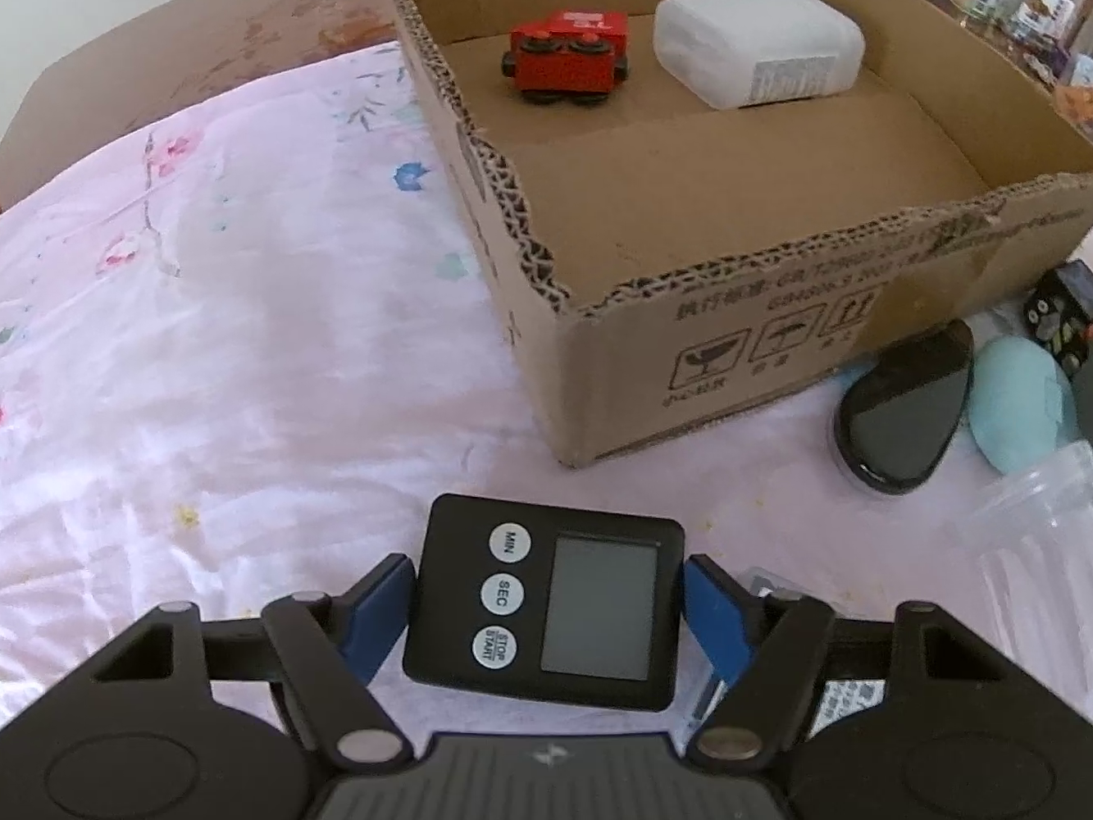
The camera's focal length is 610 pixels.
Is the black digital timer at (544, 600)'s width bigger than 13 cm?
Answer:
No.
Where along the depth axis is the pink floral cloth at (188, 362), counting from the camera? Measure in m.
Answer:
Approximately 0.193 m.
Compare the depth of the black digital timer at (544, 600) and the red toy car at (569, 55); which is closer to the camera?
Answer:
Should be the black digital timer.
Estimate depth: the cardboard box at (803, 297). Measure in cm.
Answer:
Approximately 13.4 cm.
